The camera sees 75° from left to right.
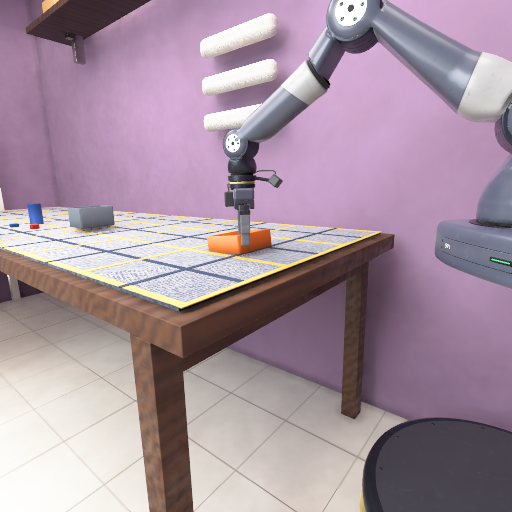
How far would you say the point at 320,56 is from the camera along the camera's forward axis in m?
0.643

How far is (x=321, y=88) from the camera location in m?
0.677

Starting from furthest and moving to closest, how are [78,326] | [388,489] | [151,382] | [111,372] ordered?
[78,326] > [111,372] > [388,489] > [151,382]

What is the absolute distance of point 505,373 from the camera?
110.5cm

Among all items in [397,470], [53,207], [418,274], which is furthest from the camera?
[53,207]

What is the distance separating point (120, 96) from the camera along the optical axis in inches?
84.96

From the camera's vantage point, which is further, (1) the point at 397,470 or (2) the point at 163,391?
(1) the point at 397,470

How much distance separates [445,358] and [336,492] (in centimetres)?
59.3

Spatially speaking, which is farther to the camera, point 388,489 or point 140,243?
point 140,243

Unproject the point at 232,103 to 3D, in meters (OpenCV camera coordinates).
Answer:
(-0.112, -0.729, 1.605)

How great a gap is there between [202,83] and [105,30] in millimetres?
1105

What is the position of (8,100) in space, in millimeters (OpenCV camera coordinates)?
(-1958, -1230, 2656)

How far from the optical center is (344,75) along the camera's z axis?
125.3cm

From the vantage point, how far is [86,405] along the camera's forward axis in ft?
4.823

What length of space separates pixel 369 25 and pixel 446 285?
89.6cm

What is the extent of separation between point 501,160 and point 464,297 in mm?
449

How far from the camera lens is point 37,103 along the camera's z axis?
2.810 m

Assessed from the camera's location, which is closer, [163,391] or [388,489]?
[163,391]

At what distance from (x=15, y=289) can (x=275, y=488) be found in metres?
2.706

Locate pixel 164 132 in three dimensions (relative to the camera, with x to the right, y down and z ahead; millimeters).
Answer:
(-532, -719, 1953)

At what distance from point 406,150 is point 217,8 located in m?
1.121

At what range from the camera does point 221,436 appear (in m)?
1.276

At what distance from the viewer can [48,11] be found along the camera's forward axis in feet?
6.231
